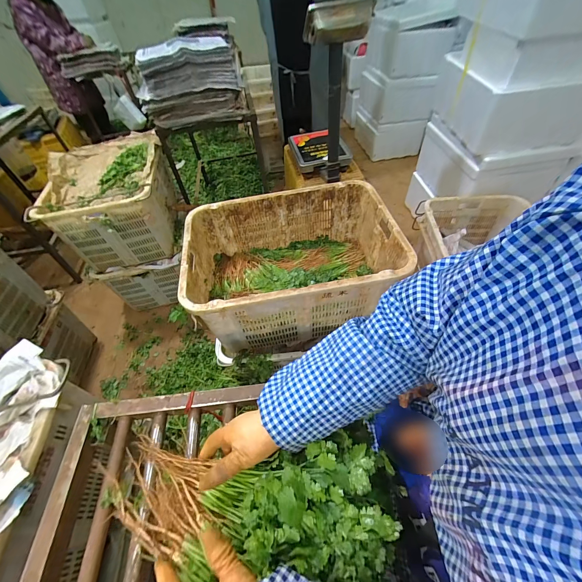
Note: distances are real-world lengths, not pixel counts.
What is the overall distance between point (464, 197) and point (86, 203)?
1797 millimetres

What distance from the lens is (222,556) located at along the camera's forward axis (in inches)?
11.43

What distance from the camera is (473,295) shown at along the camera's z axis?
0.733 ft

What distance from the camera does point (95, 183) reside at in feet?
4.39

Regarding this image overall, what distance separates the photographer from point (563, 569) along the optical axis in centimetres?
14.3

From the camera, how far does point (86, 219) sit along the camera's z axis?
1.12 m

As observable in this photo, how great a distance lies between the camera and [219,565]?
0.935 feet

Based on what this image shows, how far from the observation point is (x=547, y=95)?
115.6 cm

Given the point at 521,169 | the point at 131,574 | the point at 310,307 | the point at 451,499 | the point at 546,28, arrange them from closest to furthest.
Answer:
1. the point at 451,499
2. the point at 131,574
3. the point at 310,307
4. the point at 546,28
5. the point at 521,169

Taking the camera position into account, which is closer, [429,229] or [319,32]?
[319,32]

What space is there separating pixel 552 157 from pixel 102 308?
8.386ft

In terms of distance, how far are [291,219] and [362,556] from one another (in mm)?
980

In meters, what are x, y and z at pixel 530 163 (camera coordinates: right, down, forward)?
(1.167, -0.622, 1.331)

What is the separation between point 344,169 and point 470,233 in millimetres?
806

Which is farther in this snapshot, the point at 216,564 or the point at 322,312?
the point at 322,312

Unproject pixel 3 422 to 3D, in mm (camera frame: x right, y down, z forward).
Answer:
(-640, 293, 609)

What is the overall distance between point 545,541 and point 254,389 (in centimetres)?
37.8

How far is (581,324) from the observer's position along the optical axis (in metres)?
0.15

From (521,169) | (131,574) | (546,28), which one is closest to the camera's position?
(131,574)

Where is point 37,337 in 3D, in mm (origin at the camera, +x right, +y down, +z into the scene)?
(-1074, 196, 1160)

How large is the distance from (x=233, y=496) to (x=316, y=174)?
1573 millimetres

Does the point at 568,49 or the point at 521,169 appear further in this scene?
the point at 521,169

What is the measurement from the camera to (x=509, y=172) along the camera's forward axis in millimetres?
1349
